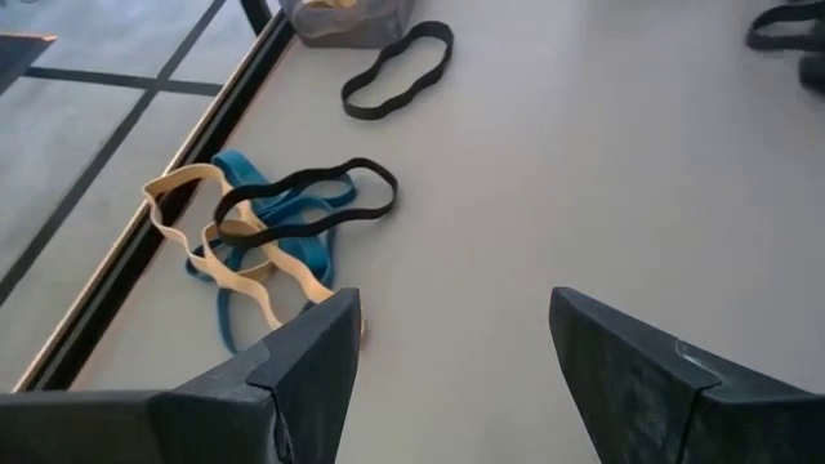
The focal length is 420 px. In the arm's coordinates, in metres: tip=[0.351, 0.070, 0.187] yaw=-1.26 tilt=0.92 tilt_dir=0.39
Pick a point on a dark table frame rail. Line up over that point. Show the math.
Dark table frame rail: pixel (53, 371)
Where the gripper would land: (466, 422)
Gap right in the image ≈ -0.301 m
Gap up in the image ≈ 0.037 m
Image right, in the arm's axes = (cos(yaw), sin(yaw)) = (cos(-1.26), sin(-1.26)) = (0.306, -0.952)
Image up, in the arm's axes = (-sin(yaw), cos(yaw)) = (0.952, 0.306)
Move = gap right × image right + gap up × image up = -0.301 × (0.306, -0.952) + 0.037 × (0.952, 0.306) = (-0.057, 0.298) m
New position = tip + move = (0.351, 0.070) + (-0.057, 0.298) = (0.294, 0.368) m
Distance to move = √((-0.057)² + 0.298²) = 0.303 m
Lined up before moving (within 0.02 m)? 0.303 ≥ 0.02, so no
